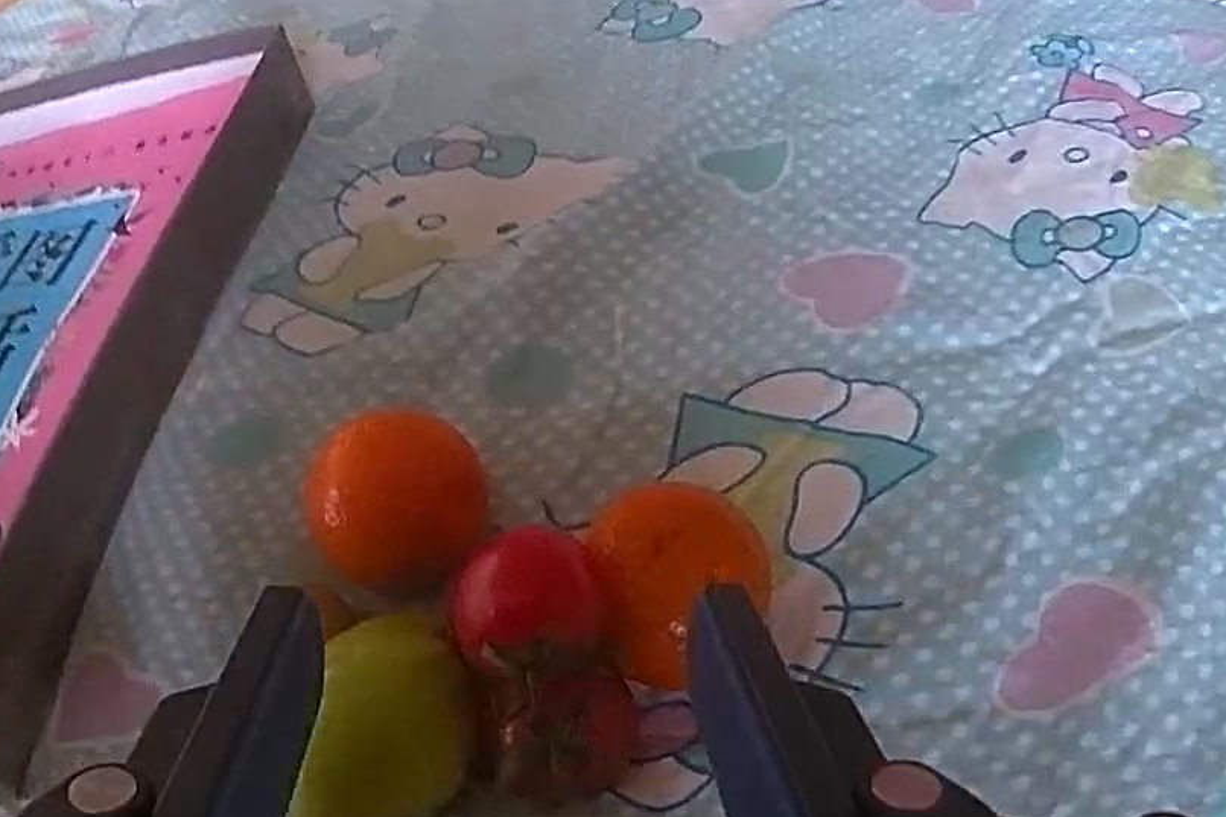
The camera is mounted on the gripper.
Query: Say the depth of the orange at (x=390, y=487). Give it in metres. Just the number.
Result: 0.201
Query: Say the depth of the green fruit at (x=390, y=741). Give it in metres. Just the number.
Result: 0.167
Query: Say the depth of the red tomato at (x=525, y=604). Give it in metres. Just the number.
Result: 0.161
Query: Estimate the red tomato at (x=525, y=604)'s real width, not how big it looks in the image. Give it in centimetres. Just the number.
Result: 2.8
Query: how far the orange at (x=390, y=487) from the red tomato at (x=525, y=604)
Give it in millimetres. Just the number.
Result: 52
